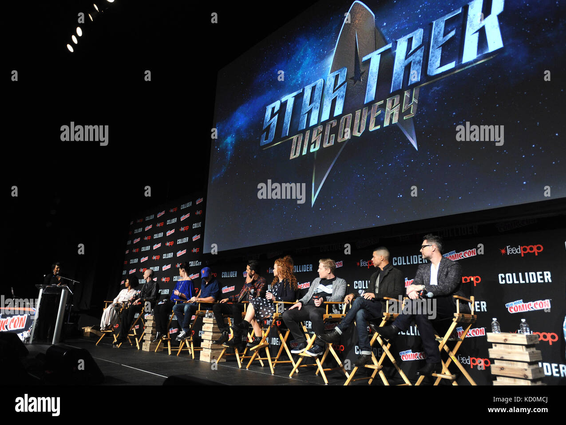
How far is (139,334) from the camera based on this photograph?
27.4 ft

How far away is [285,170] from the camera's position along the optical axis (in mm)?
5430

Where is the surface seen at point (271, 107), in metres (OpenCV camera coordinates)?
(-0.19, -1.67, 5.94)

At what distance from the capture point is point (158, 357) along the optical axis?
501 cm

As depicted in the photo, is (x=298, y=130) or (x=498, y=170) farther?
(x=298, y=130)

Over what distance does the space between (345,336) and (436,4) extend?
372 centimetres

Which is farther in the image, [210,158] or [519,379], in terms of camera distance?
[210,158]

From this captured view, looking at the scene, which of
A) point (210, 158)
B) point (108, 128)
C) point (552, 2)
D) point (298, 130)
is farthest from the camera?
point (108, 128)

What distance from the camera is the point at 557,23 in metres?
3.00

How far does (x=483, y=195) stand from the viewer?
10.5ft

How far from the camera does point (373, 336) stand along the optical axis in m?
3.50

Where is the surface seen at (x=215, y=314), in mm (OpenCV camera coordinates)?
(-885, 1328, 4891)

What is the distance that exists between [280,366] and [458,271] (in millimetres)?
2576

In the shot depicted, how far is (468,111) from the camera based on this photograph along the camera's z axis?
3443 mm

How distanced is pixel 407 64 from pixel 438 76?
459 millimetres

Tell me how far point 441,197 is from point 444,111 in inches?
33.0

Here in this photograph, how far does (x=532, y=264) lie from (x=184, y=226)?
6846 mm

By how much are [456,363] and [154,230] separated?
824cm

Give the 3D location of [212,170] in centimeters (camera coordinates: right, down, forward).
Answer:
(-133, -78, 702)

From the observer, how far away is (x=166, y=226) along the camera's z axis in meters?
9.17

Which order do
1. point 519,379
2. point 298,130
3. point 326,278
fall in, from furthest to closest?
point 298,130 → point 326,278 → point 519,379

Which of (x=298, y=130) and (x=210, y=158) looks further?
(x=210, y=158)

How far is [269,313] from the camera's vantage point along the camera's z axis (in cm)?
448
